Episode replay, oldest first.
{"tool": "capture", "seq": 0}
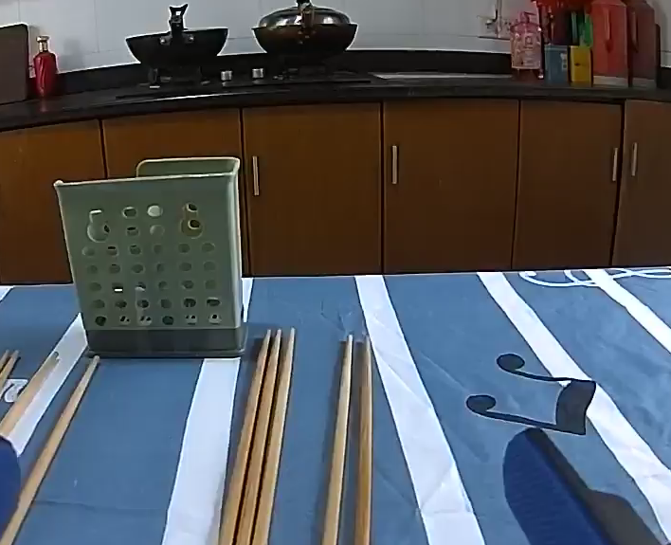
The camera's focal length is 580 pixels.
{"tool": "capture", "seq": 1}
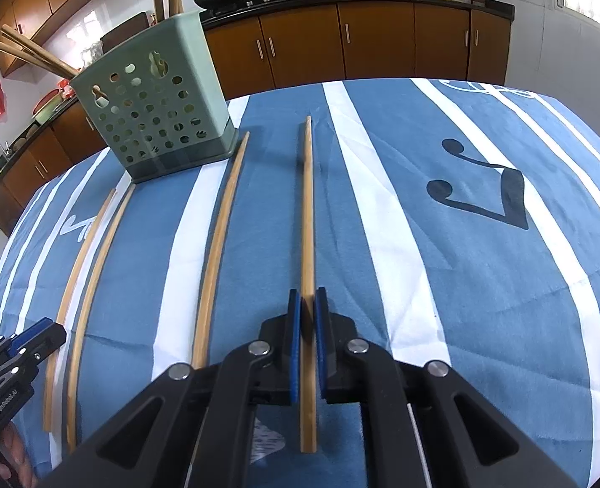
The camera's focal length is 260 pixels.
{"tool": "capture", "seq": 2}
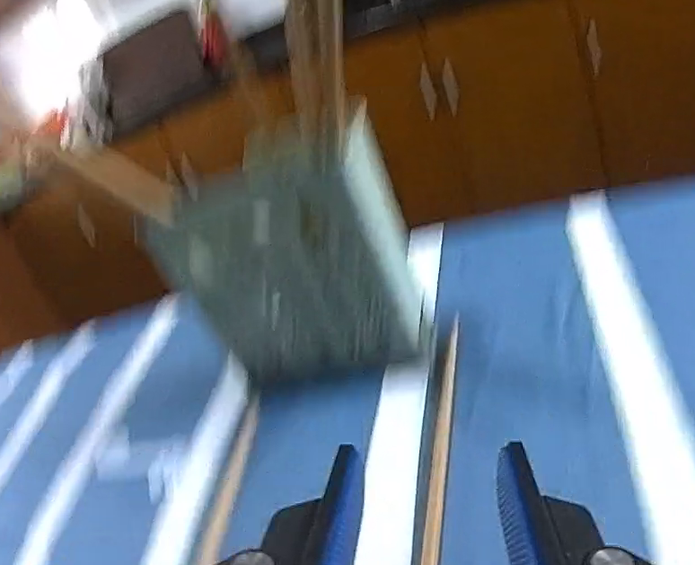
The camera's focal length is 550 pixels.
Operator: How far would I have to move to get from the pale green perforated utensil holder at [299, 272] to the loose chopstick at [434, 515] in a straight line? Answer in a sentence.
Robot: Measured in 3D, the distance from the pale green perforated utensil holder at [299, 272] to the loose chopstick at [434, 515] is 14 centimeters.
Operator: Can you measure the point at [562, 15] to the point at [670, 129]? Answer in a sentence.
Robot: The distance from the point at [562, 15] to the point at [670, 129] is 43 centimeters.
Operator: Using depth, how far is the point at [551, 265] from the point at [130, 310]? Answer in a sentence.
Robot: Going straight from the point at [551, 265] to the point at [130, 310] covers 171 centimeters.
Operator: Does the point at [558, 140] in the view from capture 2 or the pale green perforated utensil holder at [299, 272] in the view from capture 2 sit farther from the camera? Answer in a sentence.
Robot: Checking the point at [558, 140] in the view from capture 2 against the pale green perforated utensil holder at [299, 272] in the view from capture 2, the farther from the camera turns out to be the point at [558, 140] in the view from capture 2.
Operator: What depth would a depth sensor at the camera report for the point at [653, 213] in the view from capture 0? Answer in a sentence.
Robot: Relative to the camera, the point at [653, 213] in the view from capture 0 sits at a depth of 176 centimeters.
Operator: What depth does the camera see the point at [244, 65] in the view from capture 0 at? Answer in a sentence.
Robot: The z-distance from the camera to the point at [244, 65] in the view from capture 0 is 179 centimeters.
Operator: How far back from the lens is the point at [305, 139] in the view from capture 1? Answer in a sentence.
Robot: The range from the camera to the point at [305, 139] in the view from capture 1 is 22 centimeters.
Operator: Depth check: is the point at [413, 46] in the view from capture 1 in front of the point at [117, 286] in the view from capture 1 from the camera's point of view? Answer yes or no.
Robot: no
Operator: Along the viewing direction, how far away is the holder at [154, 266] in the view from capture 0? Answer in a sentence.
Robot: The holder at [154, 266] in the view from capture 0 lies at roughly 41 centimeters from the camera.
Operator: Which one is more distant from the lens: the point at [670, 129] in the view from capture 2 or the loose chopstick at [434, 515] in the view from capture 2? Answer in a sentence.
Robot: Of the point at [670, 129] in the view from capture 2 and the loose chopstick at [434, 515] in the view from capture 2, the one with the larger depth is the point at [670, 129] in the view from capture 2.
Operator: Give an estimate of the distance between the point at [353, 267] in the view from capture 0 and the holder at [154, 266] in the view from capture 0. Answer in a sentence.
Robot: The direct distance between the point at [353, 267] in the view from capture 0 and the holder at [154, 266] in the view from capture 0 works out to 128 centimeters.
